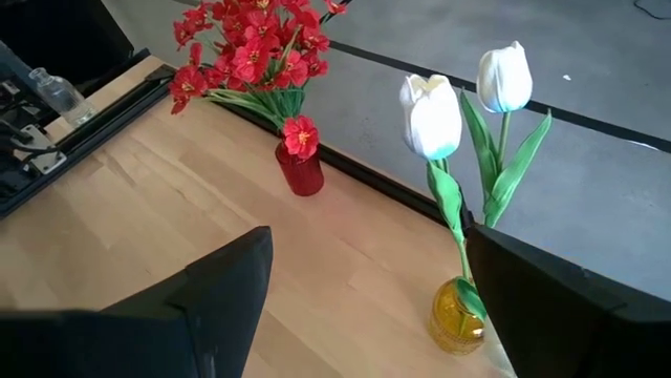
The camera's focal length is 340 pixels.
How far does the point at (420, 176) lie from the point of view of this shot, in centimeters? 167.0
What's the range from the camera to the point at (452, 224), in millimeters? 240
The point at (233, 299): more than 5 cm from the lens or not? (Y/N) Y
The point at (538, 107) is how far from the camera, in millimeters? 1839
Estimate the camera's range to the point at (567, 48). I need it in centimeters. 205.5
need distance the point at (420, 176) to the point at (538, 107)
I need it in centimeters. 80.4
